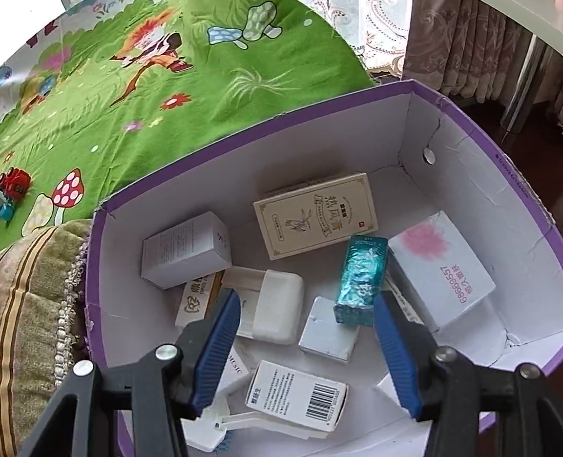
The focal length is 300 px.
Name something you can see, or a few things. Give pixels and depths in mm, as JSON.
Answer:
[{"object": "teal pack", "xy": [362, 279], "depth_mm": 210}, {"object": "purple box", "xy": [543, 225], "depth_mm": 145}]

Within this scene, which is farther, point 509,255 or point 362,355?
point 362,355

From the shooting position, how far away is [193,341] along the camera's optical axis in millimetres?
88

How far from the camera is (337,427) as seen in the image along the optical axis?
8.20 inches

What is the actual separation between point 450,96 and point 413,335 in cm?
109.8

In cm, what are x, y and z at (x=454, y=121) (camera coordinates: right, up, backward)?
(14.0, 8.7, -20.4)

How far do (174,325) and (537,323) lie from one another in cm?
32.1

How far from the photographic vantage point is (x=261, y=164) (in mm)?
255

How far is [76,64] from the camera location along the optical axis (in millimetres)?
453

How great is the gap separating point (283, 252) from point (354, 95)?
0.467ft

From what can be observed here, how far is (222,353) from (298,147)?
194mm

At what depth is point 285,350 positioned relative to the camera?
0.807ft

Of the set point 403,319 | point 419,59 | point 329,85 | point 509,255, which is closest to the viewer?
point 403,319

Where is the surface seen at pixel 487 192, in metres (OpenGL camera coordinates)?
(0.162, 0.028, -0.197)

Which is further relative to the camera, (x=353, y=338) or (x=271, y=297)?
(x=271, y=297)

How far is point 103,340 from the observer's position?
0.176 metres

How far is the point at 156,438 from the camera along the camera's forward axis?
4.9cm

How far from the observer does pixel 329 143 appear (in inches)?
10.19
